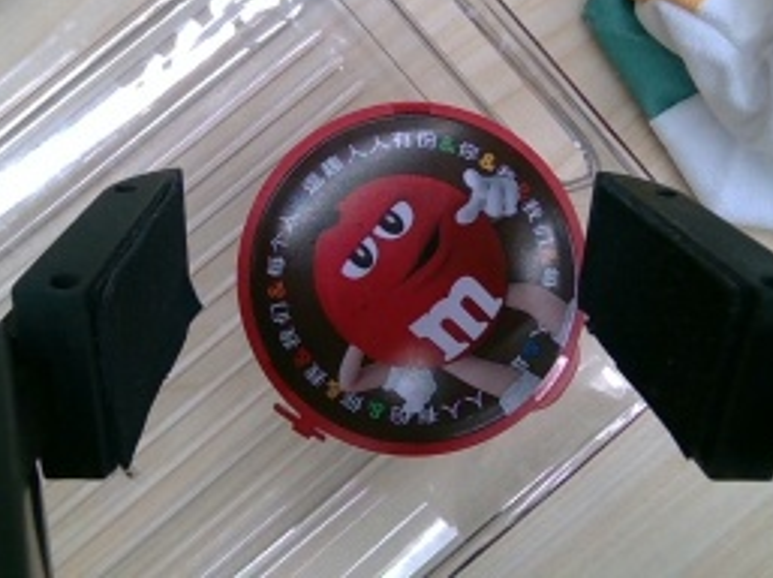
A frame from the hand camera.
width across the round red candy tin seen at 410,239: 60 millimetres.
